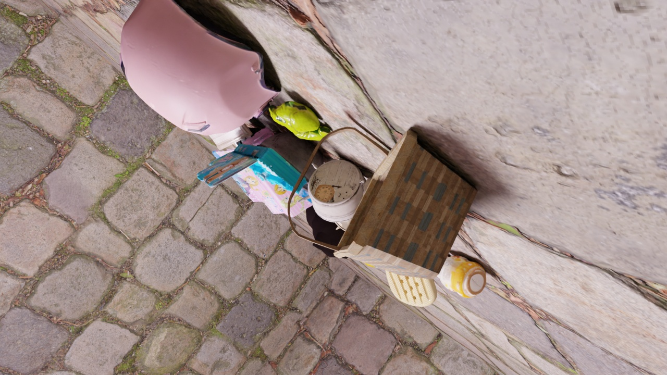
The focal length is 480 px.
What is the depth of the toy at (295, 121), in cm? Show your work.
Opposite edges: (269, 105), (321, 139)
Physical span ≈ 9.4 cm
Span in the image = √((321 − 269)² + (139 − 105)²) = 62 px
Distance = focal length × physical span / span in the image = 480 × 9.4 / 62 = 72.8 cm
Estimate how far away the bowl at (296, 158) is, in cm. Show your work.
Opposite edges: (267, 138), (313, 171)
Physical span ≈ 11.0 cm
Span in the image = √((313 − 267)² + (171 − 138)²) = 57 px
Distance = focal length × physical span / span in the image = 480 × 11.0 / 57 = 92.6 cm
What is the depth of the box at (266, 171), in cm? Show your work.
Opposite edges: (212, 152), (310, 152)
Physical span ≈ 22.1 cm
Span in the image = 310 − 212 = 98 px
Distance = focal length × physical span / span in the image = 480 × 22.1 / 98 = 108.2 cm
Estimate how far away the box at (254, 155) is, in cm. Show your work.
Opposite edges: (198, 173), (298, 177)
Physical span ≈ 18.3 cm
Span in the image = √((298 − 198)² + (177 − 173)²) = 100 px
Distance = focal length × physical span / span in the image = 480 × 18.3 / 100 = 87.8 cm
